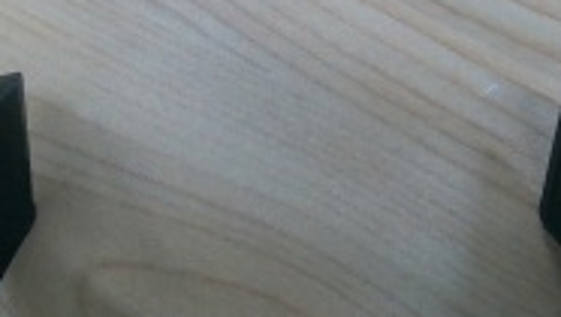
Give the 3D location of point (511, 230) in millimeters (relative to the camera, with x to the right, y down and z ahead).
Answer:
(37, 11, 113)

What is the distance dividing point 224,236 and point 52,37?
5.0cm

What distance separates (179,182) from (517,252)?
0.185 feet

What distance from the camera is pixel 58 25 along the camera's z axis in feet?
0.395

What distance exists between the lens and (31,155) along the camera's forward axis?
4.39 inches

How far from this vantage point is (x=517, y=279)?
0.111 meters

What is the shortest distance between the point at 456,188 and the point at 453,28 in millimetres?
32

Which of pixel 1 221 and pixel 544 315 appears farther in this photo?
pixel 544 315

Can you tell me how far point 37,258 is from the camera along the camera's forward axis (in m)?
0.106

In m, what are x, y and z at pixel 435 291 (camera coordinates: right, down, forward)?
(0.024, 0.021, 0.109)

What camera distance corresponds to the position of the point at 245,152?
114 mm

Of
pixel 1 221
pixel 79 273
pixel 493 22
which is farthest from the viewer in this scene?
pixel 493 22

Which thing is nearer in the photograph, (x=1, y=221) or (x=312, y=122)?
(x=1, y=221)

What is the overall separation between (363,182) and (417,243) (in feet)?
0.042

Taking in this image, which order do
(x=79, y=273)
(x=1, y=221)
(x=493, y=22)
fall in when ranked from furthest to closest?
(x=493, y=22) > (x=79, y=273) > (x=1, y=221)

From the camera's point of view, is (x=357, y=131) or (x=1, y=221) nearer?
(x=1, y=221)

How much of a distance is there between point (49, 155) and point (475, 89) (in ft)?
0.252

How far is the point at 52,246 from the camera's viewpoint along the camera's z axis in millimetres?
107

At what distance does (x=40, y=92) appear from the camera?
0.116 meters

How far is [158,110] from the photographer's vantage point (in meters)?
0.116

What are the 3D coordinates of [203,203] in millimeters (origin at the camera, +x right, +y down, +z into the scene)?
(-13, 7, 111)

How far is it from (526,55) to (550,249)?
3.6 cm

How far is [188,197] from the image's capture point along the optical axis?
11.1cm
